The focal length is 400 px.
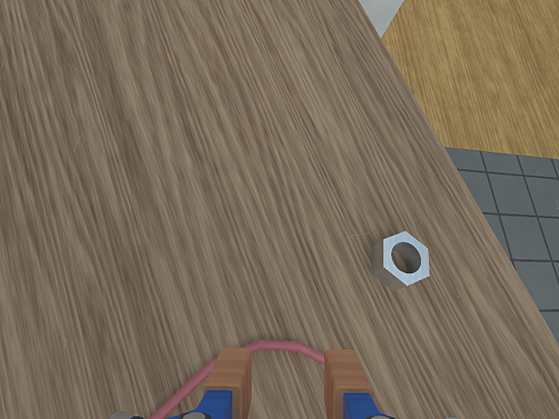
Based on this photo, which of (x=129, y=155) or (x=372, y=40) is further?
(x=372, y=40)

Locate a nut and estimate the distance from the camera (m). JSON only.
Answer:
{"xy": [409, 253], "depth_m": 0.217}

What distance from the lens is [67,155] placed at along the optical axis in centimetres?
19.7

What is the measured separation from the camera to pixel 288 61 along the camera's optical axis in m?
0.259

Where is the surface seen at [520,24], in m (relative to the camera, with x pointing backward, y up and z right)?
(-1.758, 0.806, 1.045)

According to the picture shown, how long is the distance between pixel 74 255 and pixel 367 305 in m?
0.141

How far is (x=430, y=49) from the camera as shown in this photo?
1.532 metres

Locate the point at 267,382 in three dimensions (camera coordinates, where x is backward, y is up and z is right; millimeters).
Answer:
(-179, -77, -5)

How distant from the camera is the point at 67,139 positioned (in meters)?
0.200

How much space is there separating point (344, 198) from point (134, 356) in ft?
0.434

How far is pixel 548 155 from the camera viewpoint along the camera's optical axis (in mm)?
1463

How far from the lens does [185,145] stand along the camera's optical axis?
0.707 ft

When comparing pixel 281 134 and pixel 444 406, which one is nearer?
pixel 444 406

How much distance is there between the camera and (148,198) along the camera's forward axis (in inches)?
7.82

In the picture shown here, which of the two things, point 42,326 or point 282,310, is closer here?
point 42,326

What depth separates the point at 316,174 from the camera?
0.754 feet

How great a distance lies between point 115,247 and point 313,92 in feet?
0.489
